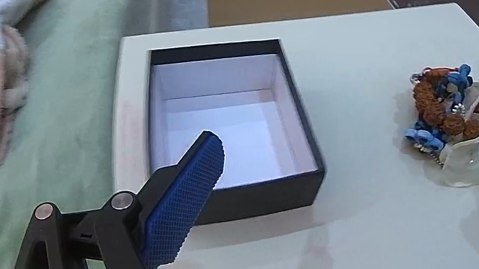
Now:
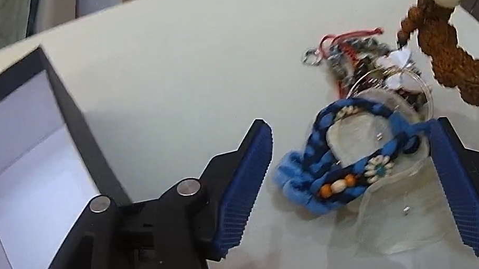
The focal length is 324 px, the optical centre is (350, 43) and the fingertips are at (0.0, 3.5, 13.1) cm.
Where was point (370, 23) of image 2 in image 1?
[451, 64]
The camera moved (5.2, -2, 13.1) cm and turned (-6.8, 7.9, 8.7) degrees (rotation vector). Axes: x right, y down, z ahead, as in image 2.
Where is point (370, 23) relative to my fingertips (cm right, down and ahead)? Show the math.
Same point in image 1: (451, 64)
Lens distortion: too large to triangulate
Estimated depth ≈ 24.9 cm
Right of the camera = (x - centre x) · depth / focal length = (370 - 350) · 24.9 / 324 = 1.5 cm
Down from the camera = (y - centre y) · depth / focal length = (23 - 43) · 24.9 / 324 = -1.5 cm
Offset = (right, down, depth) - fingertips = (1.5, -1.5, 24.9) - (0.0, 3.5, 13.1) = (1.5, -5.0, 11.8) cm
Between the fingers? no
